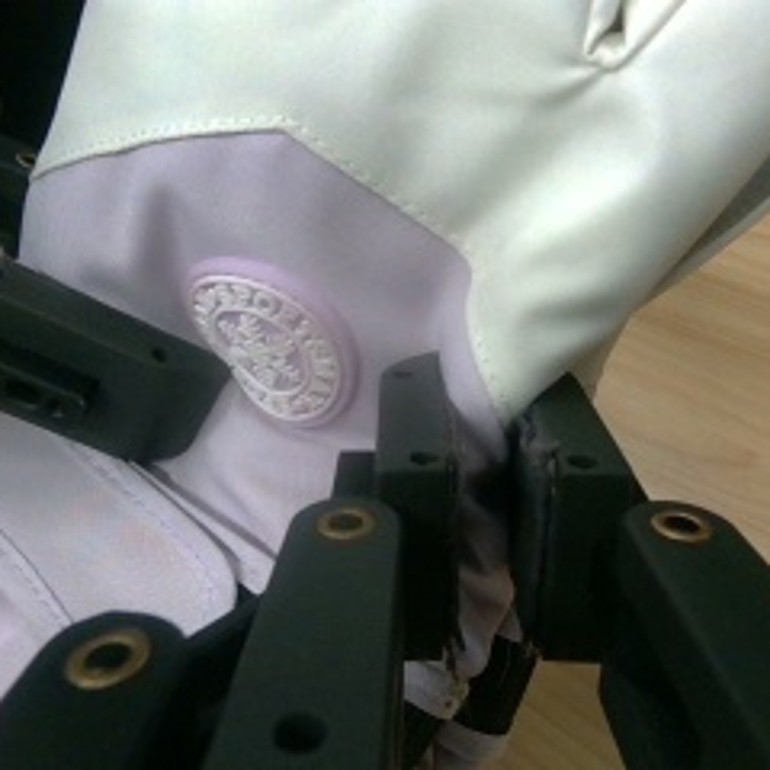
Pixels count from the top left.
Query: Estimate the actual length of the round embossed badge near [271, 328]. Reply in plain English.
Result: Physically, the round embossed badge near [271, 328] is about 28 mm in length.
